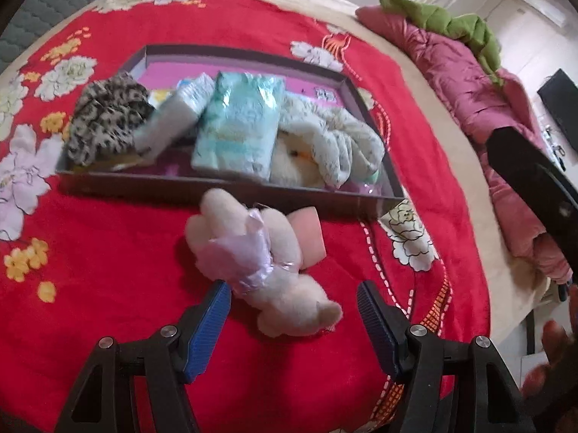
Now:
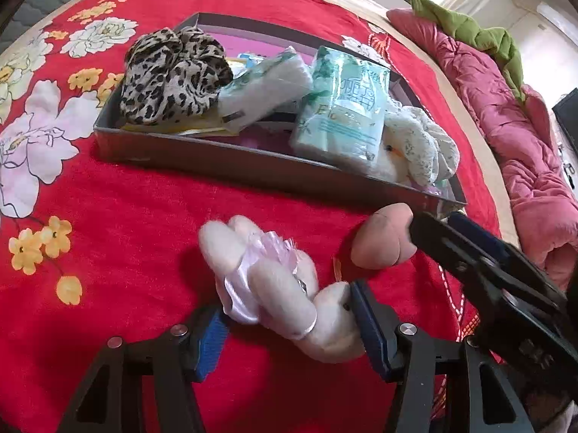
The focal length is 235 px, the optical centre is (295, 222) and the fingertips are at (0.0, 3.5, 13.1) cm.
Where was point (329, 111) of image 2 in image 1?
[215, 132]
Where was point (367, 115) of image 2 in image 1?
[254, 129]
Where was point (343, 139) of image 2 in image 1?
[230, 156]
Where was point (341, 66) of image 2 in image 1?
[233, 88]
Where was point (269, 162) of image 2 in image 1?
[174, 185]
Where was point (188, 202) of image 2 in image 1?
[126, 223]
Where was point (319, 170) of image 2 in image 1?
[216, 186]
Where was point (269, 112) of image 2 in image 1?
[170, 142]
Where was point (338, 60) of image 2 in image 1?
[231, 83]
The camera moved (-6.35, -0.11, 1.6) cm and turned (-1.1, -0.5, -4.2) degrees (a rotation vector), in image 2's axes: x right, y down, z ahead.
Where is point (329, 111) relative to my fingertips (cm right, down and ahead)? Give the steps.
Match in image 1: (215, 132)
Lens distortion: too large to triangulate
Depth ≈ 12.3 cm
Right of the camera ≈ 1.9 cm
Down from the camera ≈ -6.4 cm
From the fingertips = (right, down, depth) - fingertips = (1.9, -6.4, 12.3) - (0.0, 3.5, 13.1) = (1.9, -9.9, -0.8) cm
Between the fingers? no
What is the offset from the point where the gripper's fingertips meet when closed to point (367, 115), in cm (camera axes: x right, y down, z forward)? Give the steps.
Match in image 1: (254, 129)
Lens distortion: too large to triangulate
Depth ≈ 12.5 cm
Right of the camera ≈ 4.3 cm
Down from the camera ≈ -6.4 cm
From the fingertips = (right, down, depth) - fingertips = (4.3, -6.4, 12.5) - (0.0, 3.5, 13.1) = (4.3, -9.9, -0.6) cm
Between the fingers? no
